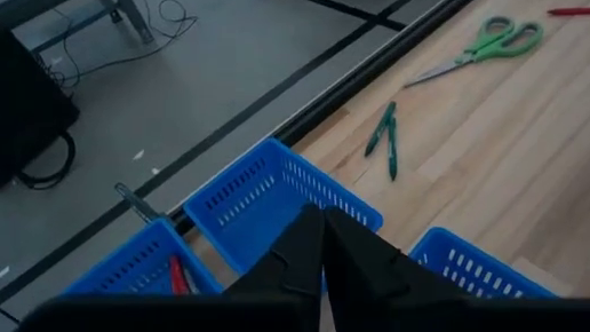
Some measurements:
1. Depth check: is the spot at <60, 1> in front of the spot at <249, 12> from the camera's point of view?
yes
2. Between the spot at <540, 204> and the spot at <98, 178>, what's closest to the camera?
the spot at <540, 204>
3. If I'm looking through this camera, how far away is the spot at <42, 113>?
around 1.90 m
4. What distance is the spot at <46, 121> from the camera at?
around 1.92 m
5. What's the depth to the spot at <126, 30>?
around 2.68 m
